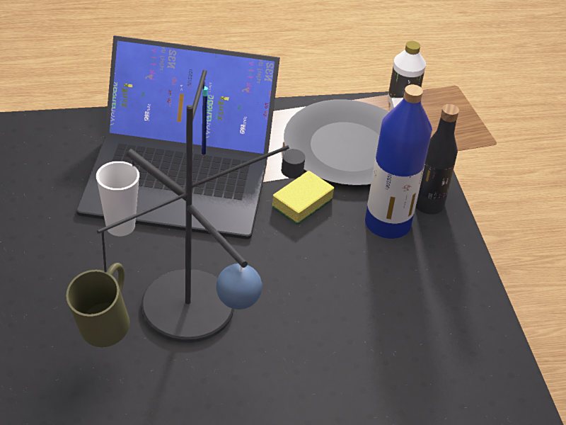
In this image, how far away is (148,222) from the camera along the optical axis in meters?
1.901

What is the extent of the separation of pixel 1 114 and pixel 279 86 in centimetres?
132.0

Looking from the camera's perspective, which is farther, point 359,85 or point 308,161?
point 359,85

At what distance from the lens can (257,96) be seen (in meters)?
2.020

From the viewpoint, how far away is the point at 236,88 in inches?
79.52

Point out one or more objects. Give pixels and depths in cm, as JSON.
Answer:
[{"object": "cup", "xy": [118, 195], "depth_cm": 157.5}, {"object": "laptop", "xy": [159, 130], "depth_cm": 205.0}]

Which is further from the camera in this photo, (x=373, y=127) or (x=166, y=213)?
(x=373, y=127)

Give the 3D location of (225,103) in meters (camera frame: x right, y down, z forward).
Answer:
(-0.112, -0.213, 2.028)

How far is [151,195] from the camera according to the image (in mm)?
1949

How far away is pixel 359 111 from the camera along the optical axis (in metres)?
2.174

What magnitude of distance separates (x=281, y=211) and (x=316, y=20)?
1753 mm

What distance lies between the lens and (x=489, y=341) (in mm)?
1769

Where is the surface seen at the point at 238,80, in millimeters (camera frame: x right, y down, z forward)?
(-86, -256, 2016)

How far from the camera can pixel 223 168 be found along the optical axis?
6.619 feet

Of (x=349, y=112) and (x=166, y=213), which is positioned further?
(x=349, y=112)

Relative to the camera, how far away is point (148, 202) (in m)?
1.935

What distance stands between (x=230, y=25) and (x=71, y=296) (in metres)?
2.124

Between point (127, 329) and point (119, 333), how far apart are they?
24 millimetres
